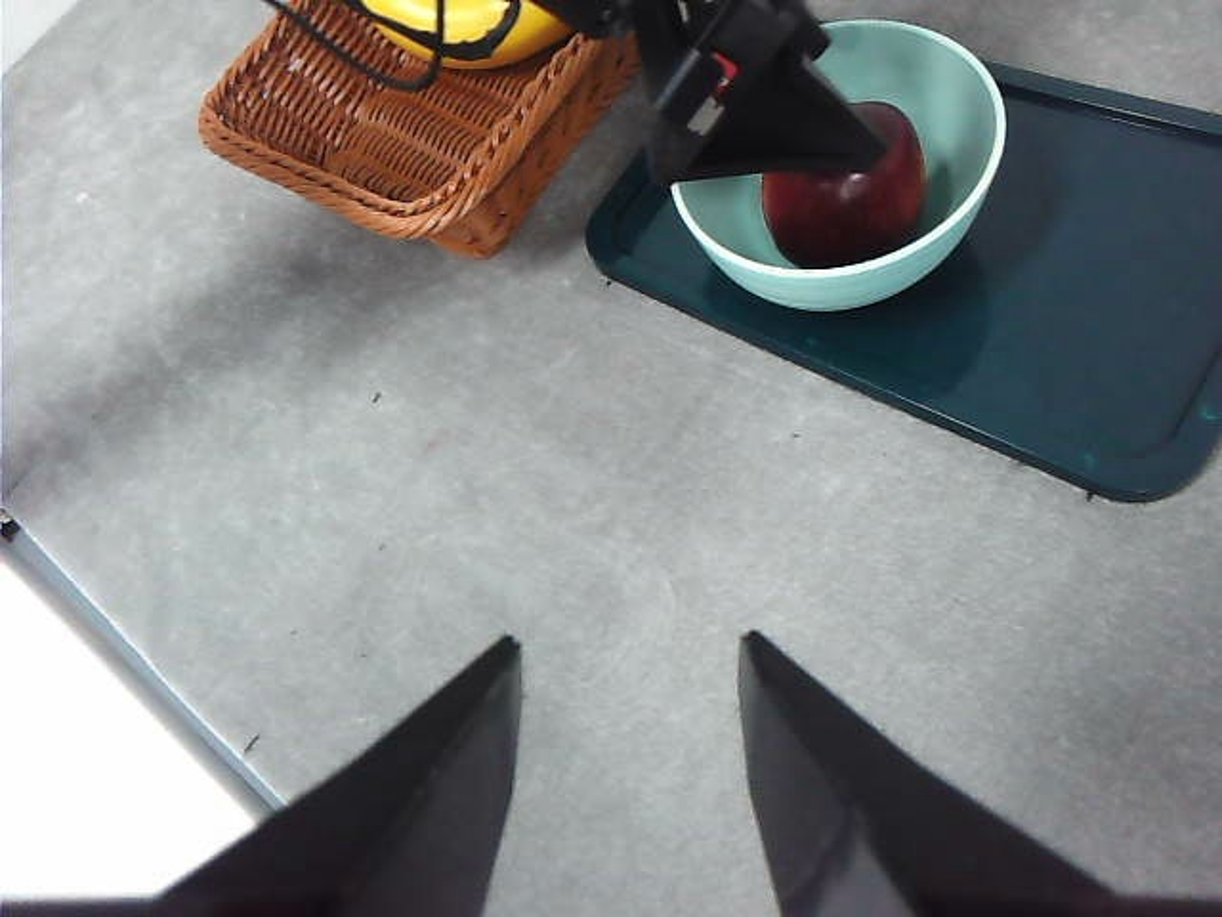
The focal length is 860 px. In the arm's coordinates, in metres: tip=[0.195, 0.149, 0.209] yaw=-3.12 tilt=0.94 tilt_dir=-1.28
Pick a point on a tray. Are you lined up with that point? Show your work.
Tray: pixel (1062, 339)
Where the gripper would land if lowered vertically: (816, 825)
Error right in the picture ≈ 0.108 m
Error up in the picture ≈ 0.163 m
Picture right, in the arm's axes = (cos(yaw), sin(yaw)) = (cos(-3.12), sin(-3.12)) = (-1.000, -0.022)
Picture up, in the arm's axes = (-sin(yaw), cos(yaw)) = (0.022, -1.000)
Move = error right · picture right + error up · picture up = 0.108 · (-1.000, -0.022) + 0.163 · (0.022, -1.000) = (-0.104, -0.165) m
Target = tip + move = (0.195, 0.149) + (-0.104, -0.165) = (0.091, -0.016) m
Distance to move = √((-0.104)² + (-0.165)²) = 0.195 m
Lined up (within 0.02 m)? 0.195 ≥ 0.02, so no
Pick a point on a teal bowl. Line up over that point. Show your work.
Teal bowl: pixel (905, 65)
Where the gripper would land if lowered vertically: (816, 825)
Error right in the picture ≈ 0.069 m
Error up in the picture ≈ 0.264 m
Picture right, in the arm's axes = (cos(yaw), sin(yaw)) = (cos(-3.12), sin(-3.12)) = (-1.000, -0.022)
Picture up, in the arm's axes = (-sin(yaw), cos(yaw)) = (0.022, -1.000)
Move = error right · picture right + error up · picture up = 0.069 · (-1.000, -0.022) + 0.264 · (0.022, -1.000) = (-0.063, -0.266) m
Target = tip + move = (0.195, 0.149) + (-0.063, -0.266) = (0.132, -0.117) m
Distance to move = √((-0.063)² + (-0.266)²) = 0.273 m
Lined up before moving (within 0.02 m)? 0.273 ≥ 0.02, so no
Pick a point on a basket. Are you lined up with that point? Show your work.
Basket: pixel (506, 128)
Where the gripper would land if lowered vertically: (816, 825)
Error right in the picture ≈ -0.092 m
Error up in the picture ≈ 0.267 m
Picture right, in the arm's axes = (cos(yaw), sin(yaw)) = (cos(-3.12), sin(-3.12)) = (-1.000, -0.022)
Picture up, in the arm's axes = (-sin(yaw), cos(yaw)) = (0.022, -1.000)
Move = error right · picture right + error up · picture up = -0.092 · (-1.000, -0.022) + 0.267 · (0.022, -1.000) = (0.098, -0.265) m
Target = tip + move = (0.195, 0.149) + (0.098, -0.265) = (0.293, -0.116) m
Distance to move = √(0.098² + (-0.265)²) = 0.283 m
Lined up (within 0.02 m)? 0.283 ≥ 0.02, so no
